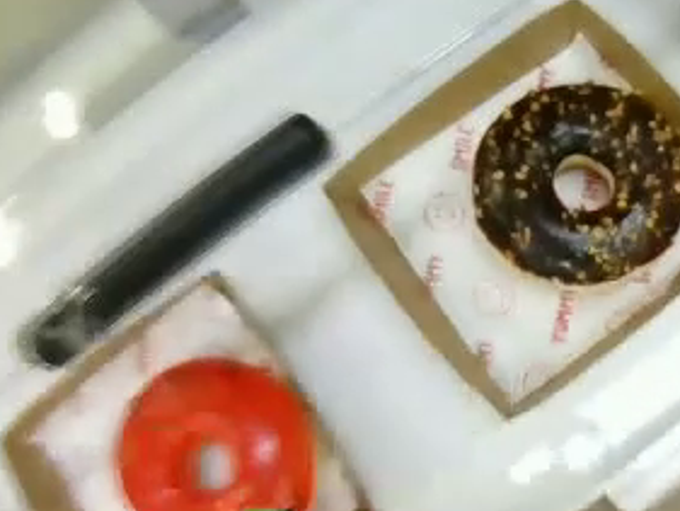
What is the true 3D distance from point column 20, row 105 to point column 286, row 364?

approximately 0.181 m

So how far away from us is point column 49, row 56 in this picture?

approximately 0.400 m

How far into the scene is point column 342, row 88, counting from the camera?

approximately 0.419 m

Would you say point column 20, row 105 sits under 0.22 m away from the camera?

no

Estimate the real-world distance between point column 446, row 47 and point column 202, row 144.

approximately 0.129 m

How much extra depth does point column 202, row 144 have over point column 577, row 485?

approximately 0.077 m

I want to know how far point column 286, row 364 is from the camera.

approximately 0.400 m

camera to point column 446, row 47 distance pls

approximately 0.408 m

